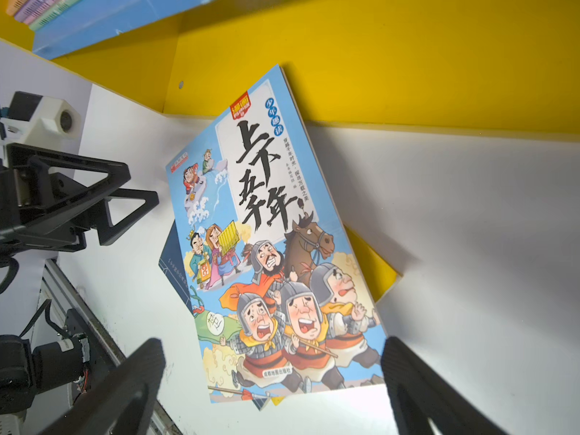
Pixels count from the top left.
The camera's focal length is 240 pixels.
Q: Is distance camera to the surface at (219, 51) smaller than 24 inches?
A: yes
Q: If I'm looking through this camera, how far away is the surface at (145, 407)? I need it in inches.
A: 3.2
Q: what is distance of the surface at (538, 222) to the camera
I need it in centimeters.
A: 14.6
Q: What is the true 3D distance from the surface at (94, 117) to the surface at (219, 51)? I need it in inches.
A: 15.1
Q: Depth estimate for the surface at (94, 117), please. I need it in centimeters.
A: 47.9
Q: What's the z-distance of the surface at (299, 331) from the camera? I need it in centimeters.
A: 18.1
